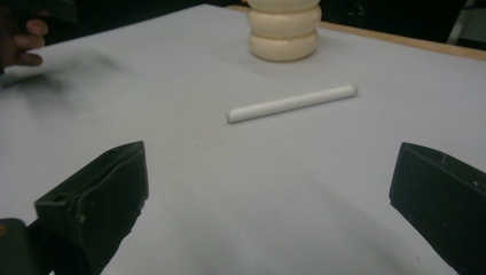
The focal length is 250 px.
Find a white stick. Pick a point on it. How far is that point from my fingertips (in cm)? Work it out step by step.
Where the fingertips would meet: pixel (262, 151), depth ≈ 11.2 cm
White stick: pixel (291, 103), depth ≈ 26.1 cm
Ahead = object depth − fingertip depth = 26.1 − 11.2 = 14.9 cm
Right of the fingertips ≈ 4.2 cm
Down from the fingertips ≈ -4.2 cm
Total distance = √(ahead² + right² + down²) = √(14.9² + 4.2² + (-4.2)²) = 16.0 cm
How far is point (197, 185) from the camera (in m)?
0.198
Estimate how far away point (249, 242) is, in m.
0.159
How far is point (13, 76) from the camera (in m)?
0.379
